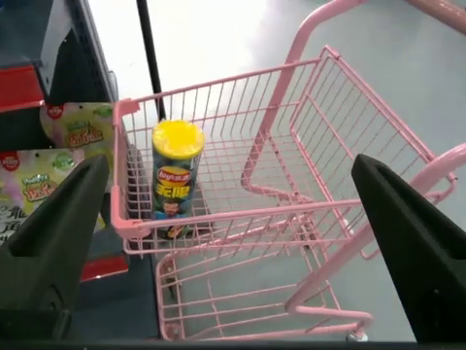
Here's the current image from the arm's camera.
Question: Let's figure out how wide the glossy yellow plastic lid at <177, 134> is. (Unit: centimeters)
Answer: 6.6 centimeters

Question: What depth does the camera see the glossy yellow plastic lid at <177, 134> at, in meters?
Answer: 0.411 meters

